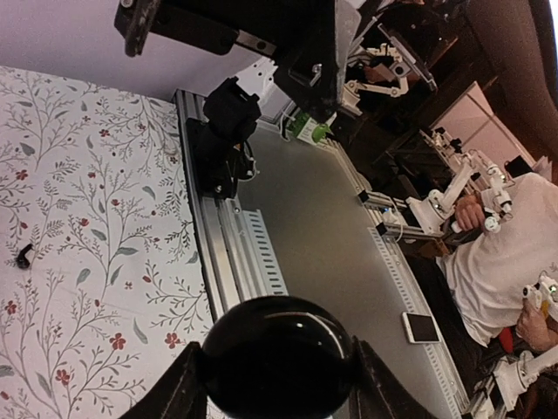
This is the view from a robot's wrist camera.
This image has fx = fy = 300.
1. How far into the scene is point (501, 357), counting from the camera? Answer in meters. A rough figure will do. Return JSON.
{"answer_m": 0.70}
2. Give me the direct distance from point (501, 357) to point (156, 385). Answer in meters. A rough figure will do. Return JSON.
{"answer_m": 1.10}
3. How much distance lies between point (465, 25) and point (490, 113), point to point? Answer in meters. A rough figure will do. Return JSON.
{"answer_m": 1.87}
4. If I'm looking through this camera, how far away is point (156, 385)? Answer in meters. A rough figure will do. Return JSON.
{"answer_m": 0.06}
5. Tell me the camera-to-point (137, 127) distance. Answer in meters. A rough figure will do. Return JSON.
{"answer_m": 0.48}
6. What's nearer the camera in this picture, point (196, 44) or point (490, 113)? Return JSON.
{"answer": "point (196, 44)"}
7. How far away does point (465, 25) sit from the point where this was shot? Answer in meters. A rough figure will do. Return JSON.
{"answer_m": 3.52}
